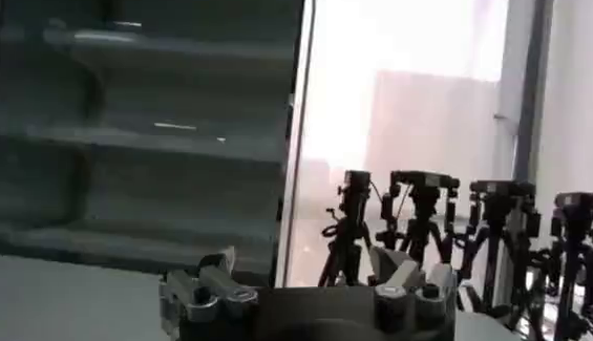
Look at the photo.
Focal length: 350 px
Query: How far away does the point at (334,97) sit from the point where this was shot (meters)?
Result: about 1.65 m
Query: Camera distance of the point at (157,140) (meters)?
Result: about 1.16 m
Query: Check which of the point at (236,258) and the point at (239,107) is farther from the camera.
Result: the point at (239,107)
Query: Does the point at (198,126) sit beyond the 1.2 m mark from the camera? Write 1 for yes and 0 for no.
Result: 1
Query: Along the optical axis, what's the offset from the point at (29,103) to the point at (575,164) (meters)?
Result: about 0.41 m
